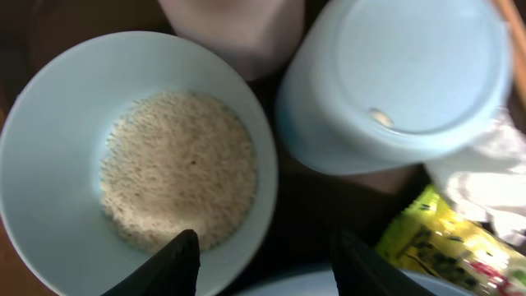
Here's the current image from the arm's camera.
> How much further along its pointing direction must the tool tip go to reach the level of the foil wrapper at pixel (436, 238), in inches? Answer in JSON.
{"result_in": 1.5}
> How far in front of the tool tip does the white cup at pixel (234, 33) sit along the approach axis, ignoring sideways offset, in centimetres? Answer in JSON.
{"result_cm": 4.6}
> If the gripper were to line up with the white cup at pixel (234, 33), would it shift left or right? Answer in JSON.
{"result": "left"}
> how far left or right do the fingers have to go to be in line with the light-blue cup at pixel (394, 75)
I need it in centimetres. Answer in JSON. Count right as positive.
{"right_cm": 3.6}
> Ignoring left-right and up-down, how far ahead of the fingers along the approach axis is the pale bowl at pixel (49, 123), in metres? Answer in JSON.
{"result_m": 0.039}
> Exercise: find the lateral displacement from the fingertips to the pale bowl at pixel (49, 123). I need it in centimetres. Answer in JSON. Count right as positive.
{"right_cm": -9.4}
